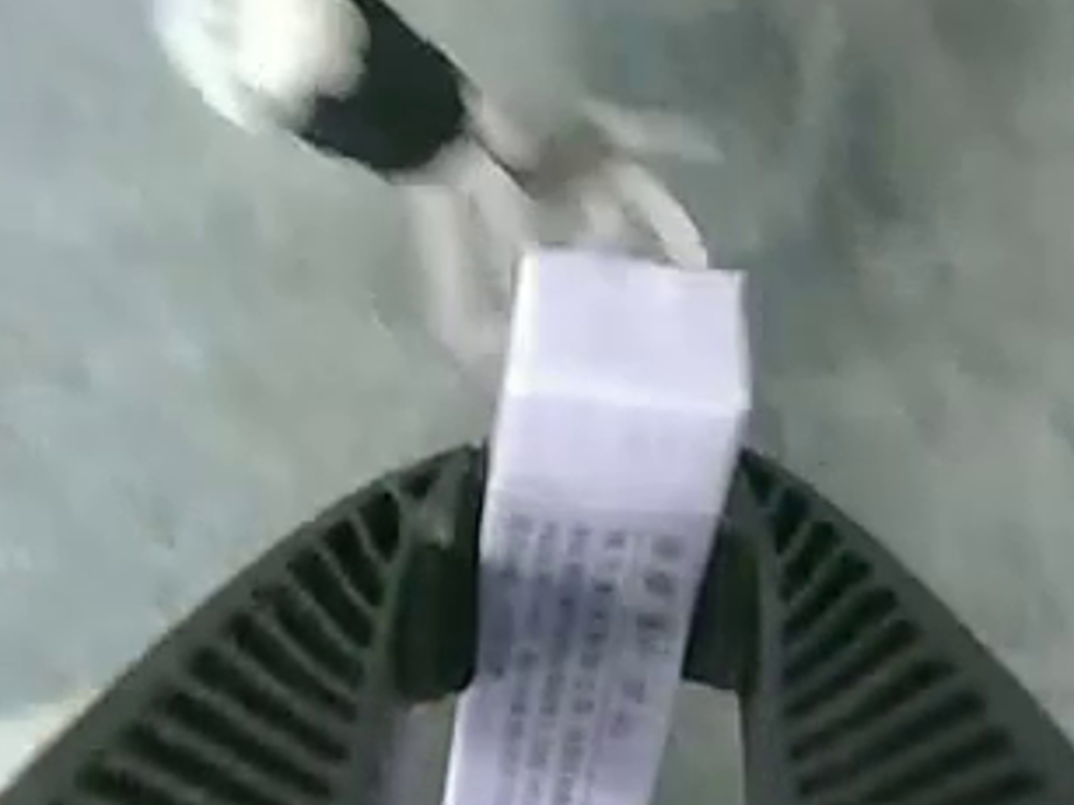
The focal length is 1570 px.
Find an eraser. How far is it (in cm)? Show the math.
Location: (620, 386)
Edges: (482, 591), (686, 622)
Span in pixels = sqrt((686 - 482)^2 + (622 - 591)^2) = 206 px
True span ≈ 1.7 cm
Distance = focal length * true span / span in pixels = 1570 * 1.7 / 206 = 13.0 cm
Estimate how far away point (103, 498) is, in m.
0.361
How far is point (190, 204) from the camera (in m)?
0.367
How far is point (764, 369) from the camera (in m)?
0.323
